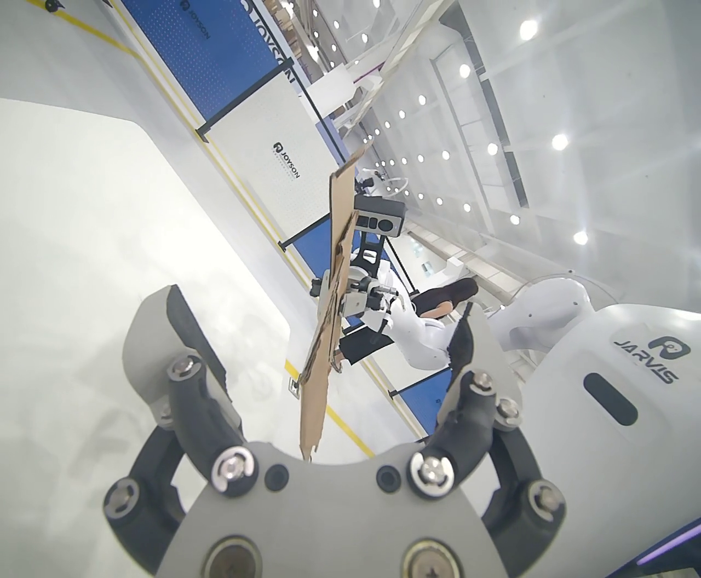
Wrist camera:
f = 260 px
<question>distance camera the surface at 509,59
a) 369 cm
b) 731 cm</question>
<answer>a) 369 cm</answer>
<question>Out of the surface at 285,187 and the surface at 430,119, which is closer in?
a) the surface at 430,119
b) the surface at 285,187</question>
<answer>b) the surface at 285,187</answer>
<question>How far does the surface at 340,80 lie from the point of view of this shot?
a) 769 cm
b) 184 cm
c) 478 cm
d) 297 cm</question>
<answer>c) 478 cm</answer>
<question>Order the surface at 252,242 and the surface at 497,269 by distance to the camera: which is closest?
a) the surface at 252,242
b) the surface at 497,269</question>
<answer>a) the surface at 252,242</answer>
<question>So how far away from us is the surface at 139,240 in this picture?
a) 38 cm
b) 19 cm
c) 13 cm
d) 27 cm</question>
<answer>a) 38 cm</answer>
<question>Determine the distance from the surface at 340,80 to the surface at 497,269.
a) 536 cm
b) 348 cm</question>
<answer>a) 536 cm</answer>
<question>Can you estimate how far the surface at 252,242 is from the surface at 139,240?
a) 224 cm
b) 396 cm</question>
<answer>a) 224 cm</answer>
